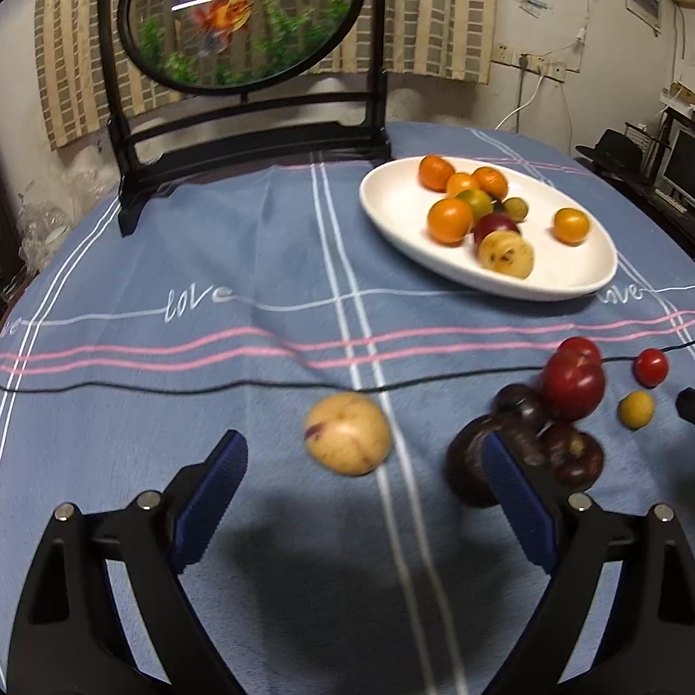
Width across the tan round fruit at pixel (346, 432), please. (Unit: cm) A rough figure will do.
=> Approximately 4 centimeters
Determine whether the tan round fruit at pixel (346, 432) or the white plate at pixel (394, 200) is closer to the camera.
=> The tan round fruit
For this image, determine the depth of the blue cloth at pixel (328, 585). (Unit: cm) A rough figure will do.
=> Approximately 12 centimeters
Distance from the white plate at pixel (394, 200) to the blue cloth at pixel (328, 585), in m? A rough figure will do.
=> Approximately 0.32 meters
